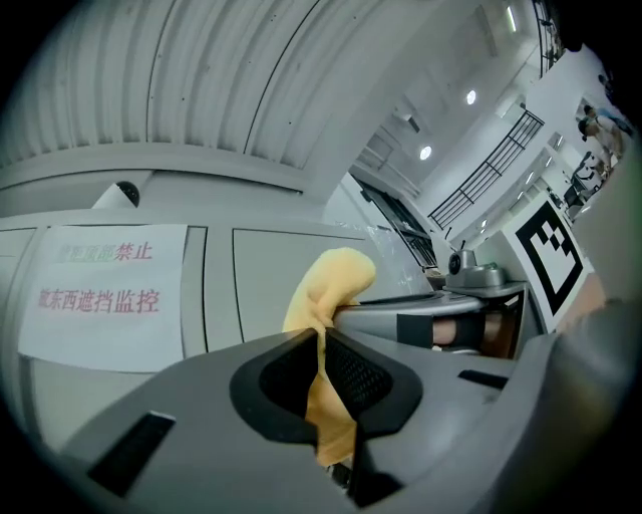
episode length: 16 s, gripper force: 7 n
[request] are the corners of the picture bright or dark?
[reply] dark
[request] Say the depth of the cloth at (331, 292). Roughly is fine.
[reply] 4 inches
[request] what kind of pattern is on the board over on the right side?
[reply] black and white blocky squares
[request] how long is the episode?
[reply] the episode is 16 seconds long.
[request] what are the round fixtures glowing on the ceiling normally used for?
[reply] lighting
[request] Range to the spot at (295, 177)? Roughly is fine.
[reply] 44 inches
